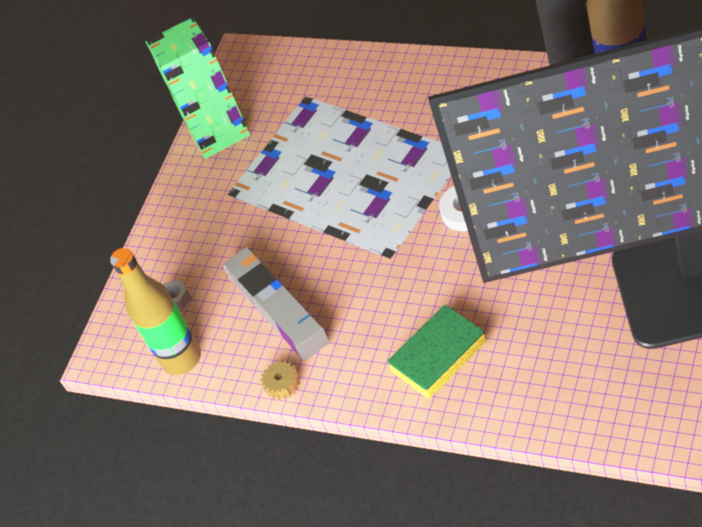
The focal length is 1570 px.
sensor-to-bottle at pixel (156, 316) distance: 2.05 m
the box at pixel (198, 87) range from camera: 2.29 m
the sponge at pixel (437, 350) depth (from camera): 2.04 m
viewer distance to the point at (447, 369): 2.03 m
closer to viewer the point at (665, 261) vs the point at (606, 83): The point at (606, 83)
